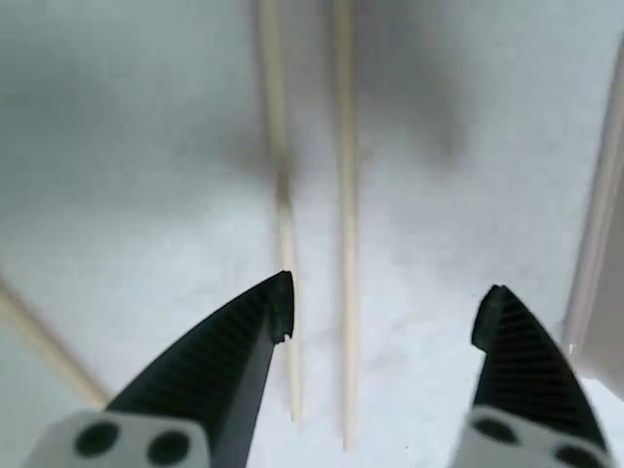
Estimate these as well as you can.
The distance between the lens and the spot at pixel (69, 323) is 14.5 centimetres.
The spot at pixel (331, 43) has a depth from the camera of 13.1 centimetres.
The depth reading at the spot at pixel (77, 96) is 12.5 centimetres.
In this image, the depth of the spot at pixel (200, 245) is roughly 14.4 centimetres.
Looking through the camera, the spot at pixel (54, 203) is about 13.3 centimetres away.
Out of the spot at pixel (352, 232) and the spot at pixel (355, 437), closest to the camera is the spot at pixel (352, 232).
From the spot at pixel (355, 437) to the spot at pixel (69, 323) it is 11.6 centimetres.
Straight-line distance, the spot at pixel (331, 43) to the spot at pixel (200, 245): 7.5 centimetres.
